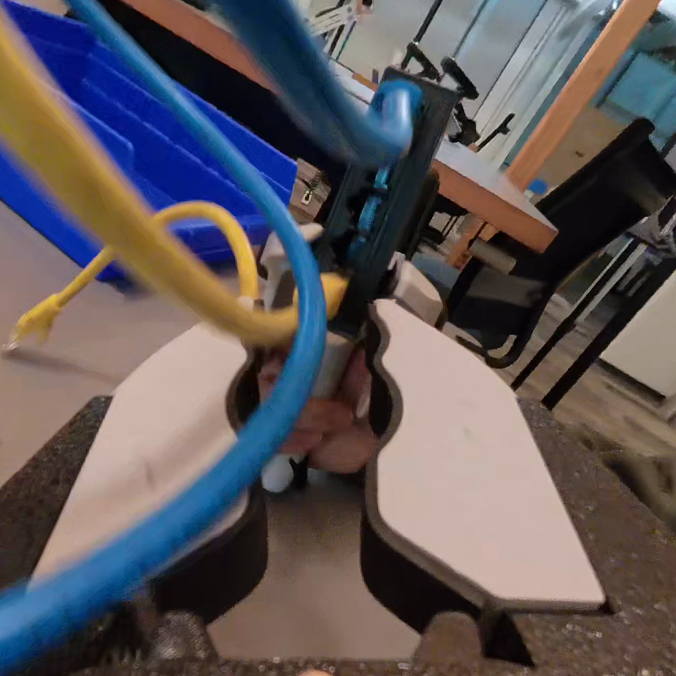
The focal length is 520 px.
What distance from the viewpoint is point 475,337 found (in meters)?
1.413

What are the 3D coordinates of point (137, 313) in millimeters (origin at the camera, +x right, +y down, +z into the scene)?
(-139, -17, 356)

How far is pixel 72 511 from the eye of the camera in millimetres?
70

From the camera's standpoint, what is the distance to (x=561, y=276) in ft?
4.900

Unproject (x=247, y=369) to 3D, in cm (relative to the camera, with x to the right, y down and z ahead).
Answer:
(-1.8, 0.6, 10.0)

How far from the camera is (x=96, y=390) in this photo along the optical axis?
0.279m

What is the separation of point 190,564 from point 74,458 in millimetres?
28

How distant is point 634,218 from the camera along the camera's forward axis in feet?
4.278

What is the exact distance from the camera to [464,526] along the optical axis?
0.071 meters

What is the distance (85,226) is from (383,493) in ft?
0.172

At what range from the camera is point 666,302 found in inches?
147.06

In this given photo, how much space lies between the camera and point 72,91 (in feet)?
1.831

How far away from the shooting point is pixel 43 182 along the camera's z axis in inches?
1.73

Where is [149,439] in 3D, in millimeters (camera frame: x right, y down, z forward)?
(-31, 16, 83)
